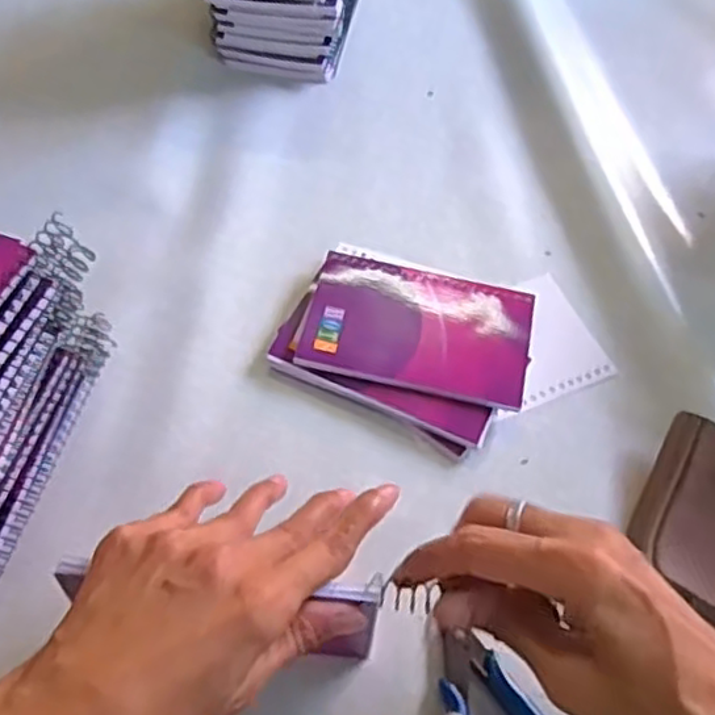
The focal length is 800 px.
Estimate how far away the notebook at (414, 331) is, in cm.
47.0
